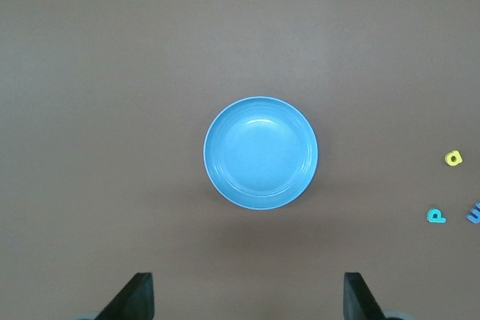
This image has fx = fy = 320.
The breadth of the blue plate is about 19.6 centimeters.
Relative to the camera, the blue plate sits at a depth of 57.4 centimeters.
